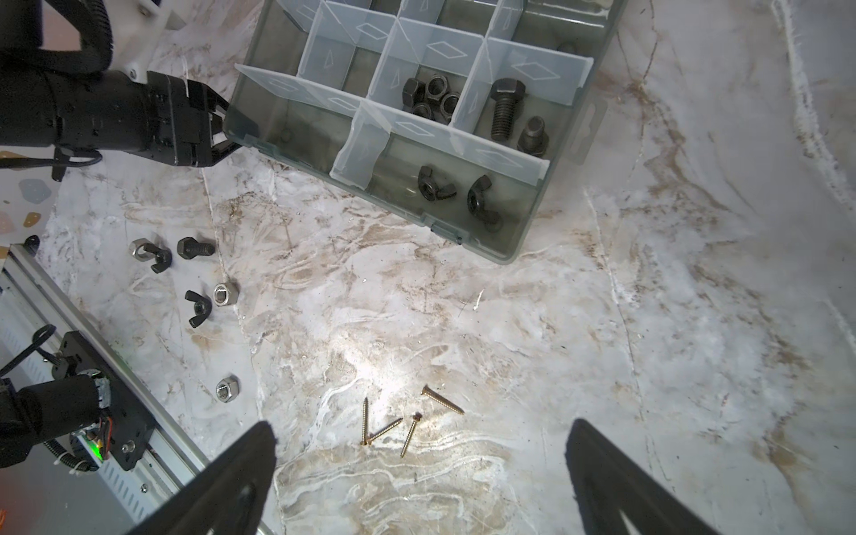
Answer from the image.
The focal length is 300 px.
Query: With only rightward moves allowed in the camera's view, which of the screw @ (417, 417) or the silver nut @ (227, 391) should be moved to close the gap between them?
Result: the silver nut
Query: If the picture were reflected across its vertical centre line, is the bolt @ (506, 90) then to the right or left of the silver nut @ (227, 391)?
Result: left
